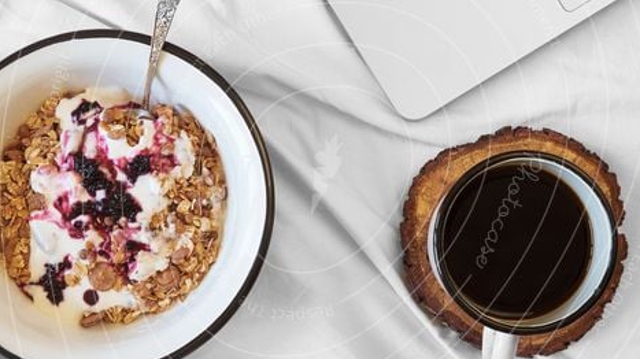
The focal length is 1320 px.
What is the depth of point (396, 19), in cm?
75.7
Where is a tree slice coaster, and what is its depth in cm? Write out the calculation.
Position in the image: (450, 176)
Edges: (414, 296), (589, 151)
Apparent span = √((589 - 414)² + (296 - 151)²) = 227 px
Actual span ≈ 12.8 cm
Depth = focal length · actual span / apparent span = 1320 · 12.8 / 227 = 74.4 cm
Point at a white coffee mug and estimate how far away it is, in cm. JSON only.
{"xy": [579, 298], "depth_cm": 70.9}
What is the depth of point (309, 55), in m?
0.77
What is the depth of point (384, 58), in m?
0.76
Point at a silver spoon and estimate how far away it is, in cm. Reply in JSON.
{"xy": [166, 13], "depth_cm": 70.6}
